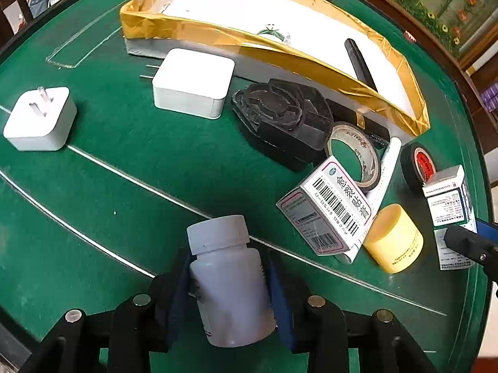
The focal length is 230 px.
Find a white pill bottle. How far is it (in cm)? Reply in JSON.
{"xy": [231, 282], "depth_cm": 9.6}
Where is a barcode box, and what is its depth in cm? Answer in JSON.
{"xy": [326, 209], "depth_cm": 11.4}
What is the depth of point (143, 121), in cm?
14.9
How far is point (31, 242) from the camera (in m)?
0.109
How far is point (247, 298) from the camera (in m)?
0.095
